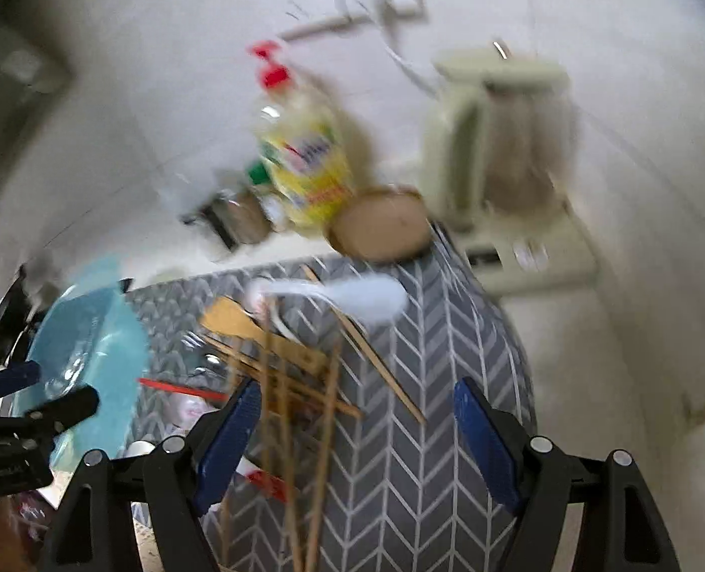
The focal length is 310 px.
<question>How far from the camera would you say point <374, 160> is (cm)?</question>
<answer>42</answer>
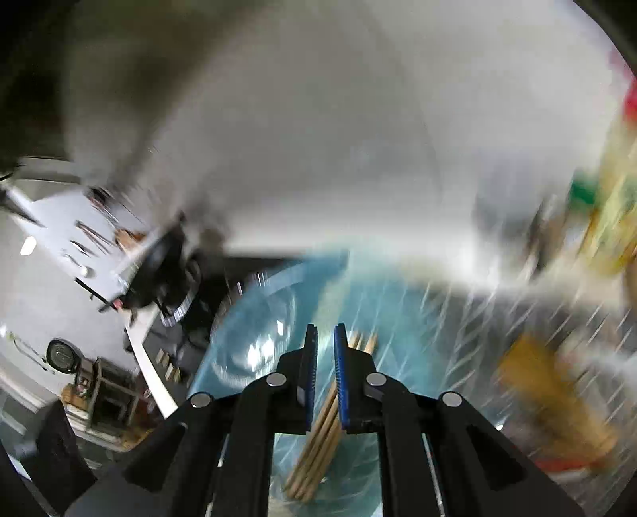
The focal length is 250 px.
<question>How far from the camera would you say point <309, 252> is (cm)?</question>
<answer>47</answer>
